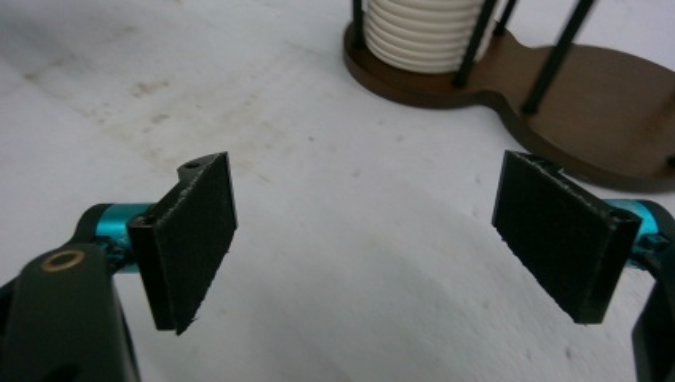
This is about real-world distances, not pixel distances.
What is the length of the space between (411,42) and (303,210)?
10.5cm

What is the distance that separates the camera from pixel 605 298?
0.072 m

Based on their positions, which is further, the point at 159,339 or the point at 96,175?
the point at 96,175

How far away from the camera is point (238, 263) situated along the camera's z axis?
133 millimetres

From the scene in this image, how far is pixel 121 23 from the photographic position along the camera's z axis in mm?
248

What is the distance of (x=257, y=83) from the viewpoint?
20.3cm

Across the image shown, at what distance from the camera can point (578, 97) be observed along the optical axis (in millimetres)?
179

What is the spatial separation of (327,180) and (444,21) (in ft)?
0.313

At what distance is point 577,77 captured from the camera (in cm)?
19.0

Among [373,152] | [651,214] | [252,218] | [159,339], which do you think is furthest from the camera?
[373,152]

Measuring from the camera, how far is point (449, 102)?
7.28 inches

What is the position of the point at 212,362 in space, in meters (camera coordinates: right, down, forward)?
(-0.041, 0.057, 0.114)

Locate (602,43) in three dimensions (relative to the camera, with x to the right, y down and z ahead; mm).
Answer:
(181, -100, 235)

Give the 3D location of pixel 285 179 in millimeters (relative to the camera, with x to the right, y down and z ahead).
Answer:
(-24, -5, 159)

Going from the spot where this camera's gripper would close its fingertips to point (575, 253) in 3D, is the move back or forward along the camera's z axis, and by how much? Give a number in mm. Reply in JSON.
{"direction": "back", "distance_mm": 38}

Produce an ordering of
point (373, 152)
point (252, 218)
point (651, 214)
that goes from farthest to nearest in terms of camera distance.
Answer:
1. point (373, 152)
2. point (252, 218)
3. point (651, 214)

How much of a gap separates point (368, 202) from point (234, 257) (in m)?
0.060

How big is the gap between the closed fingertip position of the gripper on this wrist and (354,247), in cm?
3.1

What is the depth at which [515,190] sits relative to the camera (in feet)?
0.315

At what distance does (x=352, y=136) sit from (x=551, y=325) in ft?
0.378

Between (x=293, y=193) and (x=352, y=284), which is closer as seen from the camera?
(x=352, y=284)

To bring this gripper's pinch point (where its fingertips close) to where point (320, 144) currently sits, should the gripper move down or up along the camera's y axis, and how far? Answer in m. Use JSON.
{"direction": "up", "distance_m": 0.030}

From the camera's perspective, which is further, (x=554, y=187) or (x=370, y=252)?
(x=370, y=252)

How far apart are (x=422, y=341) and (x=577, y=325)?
56 mm

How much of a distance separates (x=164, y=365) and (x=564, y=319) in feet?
0.454

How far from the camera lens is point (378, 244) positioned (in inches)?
5.51

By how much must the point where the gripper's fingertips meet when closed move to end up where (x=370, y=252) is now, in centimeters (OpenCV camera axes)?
(0.4, 1.8, 2.6)
